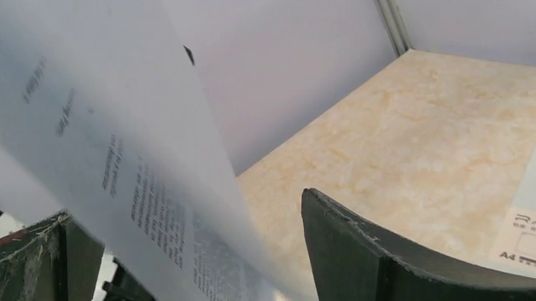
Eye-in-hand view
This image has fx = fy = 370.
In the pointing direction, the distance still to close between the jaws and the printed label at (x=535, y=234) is 10.4 centimetres.
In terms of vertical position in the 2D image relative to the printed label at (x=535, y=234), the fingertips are further up.
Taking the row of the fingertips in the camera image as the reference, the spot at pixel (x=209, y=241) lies below it.
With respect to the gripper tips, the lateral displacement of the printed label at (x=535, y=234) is 35.9 centimetres to the right.
